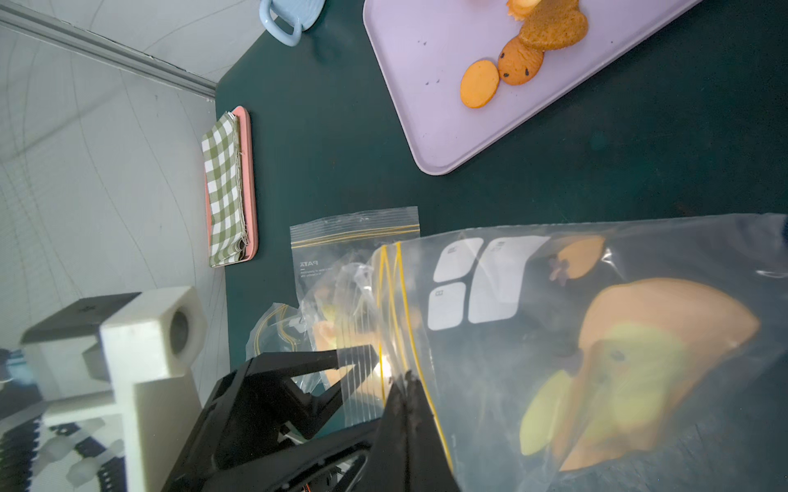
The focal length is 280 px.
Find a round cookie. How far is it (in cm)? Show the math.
Pixel: (480, 79)
Edges: (463, 76), (495, 92)
Size in pixels = sqrt((495 - 463)**2 + (92 - 76)**2) = 36 px
True size ~ 3.9 cm
Depth = focal length * true size / size in pixels = 280 * 3.9 / 36 = 30.3 cm
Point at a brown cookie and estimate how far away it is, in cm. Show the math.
Pixel: (521, 60)
Edges: (500, 53), (535, 74)
Size in pixels = sqrt((535 - 500)**2 + (74 - 53)**2) = 41 px
True size ~ 4.1 cm
Depth = focal length * true size / size in pixels = 280 * 4.1 / 41 = 28.0 cm
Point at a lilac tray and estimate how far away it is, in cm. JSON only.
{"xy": [428, 36], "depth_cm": 32.8}
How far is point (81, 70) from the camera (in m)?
0.564
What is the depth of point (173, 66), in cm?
66.5
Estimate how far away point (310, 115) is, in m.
0.466
